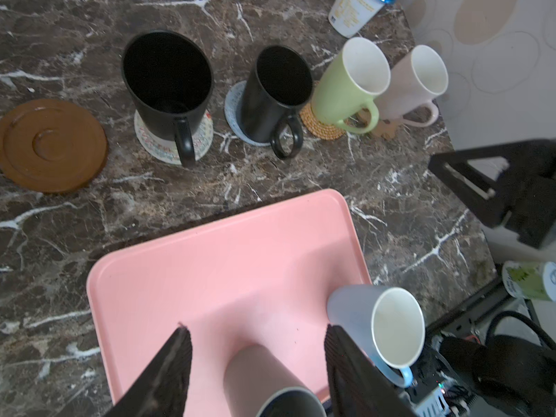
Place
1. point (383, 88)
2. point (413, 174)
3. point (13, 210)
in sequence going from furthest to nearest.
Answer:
point (413, 174)
point (383, 88)
point (13, 210)

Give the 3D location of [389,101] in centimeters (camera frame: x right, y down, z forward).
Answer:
(19.4, -17.7, 43.3)

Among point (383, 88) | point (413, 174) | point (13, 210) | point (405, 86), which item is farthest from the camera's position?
point (413, 174)

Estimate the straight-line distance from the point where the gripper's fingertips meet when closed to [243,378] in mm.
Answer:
205

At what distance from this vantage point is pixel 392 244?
0.453 metres

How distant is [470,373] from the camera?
0.377 m

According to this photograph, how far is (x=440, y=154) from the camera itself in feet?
0.808

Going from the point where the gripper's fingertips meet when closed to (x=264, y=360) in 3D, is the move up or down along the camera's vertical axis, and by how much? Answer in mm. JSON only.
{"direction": "down", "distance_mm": 116}

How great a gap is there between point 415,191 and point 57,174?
59.0 centimetres

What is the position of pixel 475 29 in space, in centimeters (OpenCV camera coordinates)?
(43.4, -37.2, 56.0)

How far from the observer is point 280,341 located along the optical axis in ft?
1.098

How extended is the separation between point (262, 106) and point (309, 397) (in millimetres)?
302

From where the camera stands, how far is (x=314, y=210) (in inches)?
15.45

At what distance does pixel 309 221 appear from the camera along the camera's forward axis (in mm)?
386

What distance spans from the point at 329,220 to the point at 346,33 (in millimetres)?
363

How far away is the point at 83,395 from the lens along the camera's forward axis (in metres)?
0.237

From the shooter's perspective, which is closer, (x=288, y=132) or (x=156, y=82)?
(x=156, y=82)

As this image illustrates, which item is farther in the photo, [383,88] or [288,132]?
[288,132]

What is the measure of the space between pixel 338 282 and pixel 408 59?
0.349m

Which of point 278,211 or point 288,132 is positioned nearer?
point 278,211

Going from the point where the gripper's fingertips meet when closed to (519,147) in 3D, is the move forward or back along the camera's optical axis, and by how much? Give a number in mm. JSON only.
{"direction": "forward", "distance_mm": 95}

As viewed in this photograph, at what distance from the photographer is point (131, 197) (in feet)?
0.940

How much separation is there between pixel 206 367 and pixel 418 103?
0.493 meters

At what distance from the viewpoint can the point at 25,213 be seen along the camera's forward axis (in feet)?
0.785

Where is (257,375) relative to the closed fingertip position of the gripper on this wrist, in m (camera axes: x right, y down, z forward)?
(-0.014, 0.114, 0.150)

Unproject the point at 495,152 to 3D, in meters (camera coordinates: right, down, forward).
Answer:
(0.174, -0.043, 0.204)

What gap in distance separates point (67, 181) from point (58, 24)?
0.206 metres
